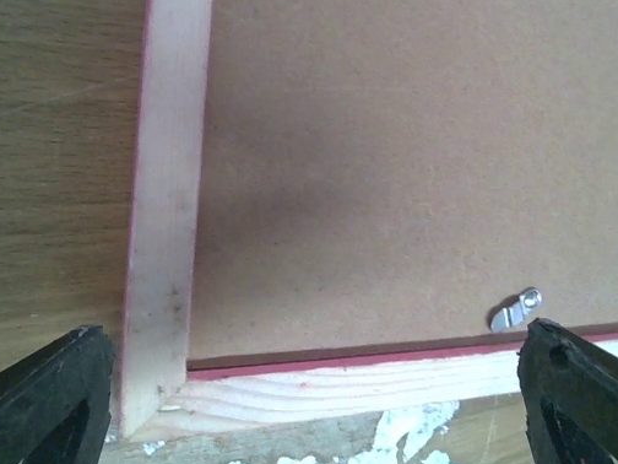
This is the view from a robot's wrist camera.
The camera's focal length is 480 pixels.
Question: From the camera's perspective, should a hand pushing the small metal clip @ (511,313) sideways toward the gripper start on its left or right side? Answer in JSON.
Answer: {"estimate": "right"}

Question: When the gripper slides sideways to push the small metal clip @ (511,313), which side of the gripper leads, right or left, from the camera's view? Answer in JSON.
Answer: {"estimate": "right"}

